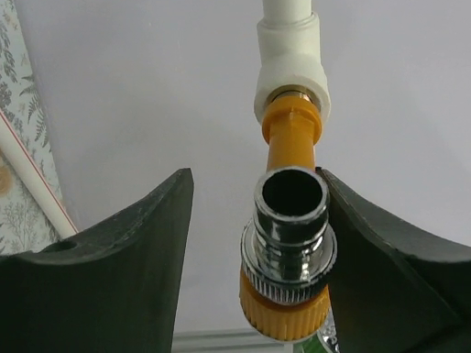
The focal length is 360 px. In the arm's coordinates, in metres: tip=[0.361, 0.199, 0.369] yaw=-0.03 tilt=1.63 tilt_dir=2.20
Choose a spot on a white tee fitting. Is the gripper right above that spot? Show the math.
White tee fitting: at (290, 64)
Going straight down, the gripper lands: left of the image
Offset right in the image ≈ -0.042 m, ignoring height (the point only appears right of the landing spot because of the viewpoint)
Offset up in the image ≈ 0.040 m
Image right, in the arm's axes = (cos(yaw), sin(yaw)) = (cos(-0.03), sin(-0.03)) = (1.000, -0.030)
Image up, in the arm's axes = (-sin(yaw), cos(yaw)) = (0.030, 1.000)
Move = offset right × image right + offset up × image up = -0.042 × (1.000, -0.030) + 0.040 × (0.030, 1.000) = (-0.041, 0.041) m
Target = tip + move = (0.361, 0.199) + (-0.041, 0.041) = (0.320, 0.240) m
Distance to move = √((-0.041)² + 0.041²) = 0.058 m
Lined up (within 0.02 m)? 0.058 ≥ 0.02, so no
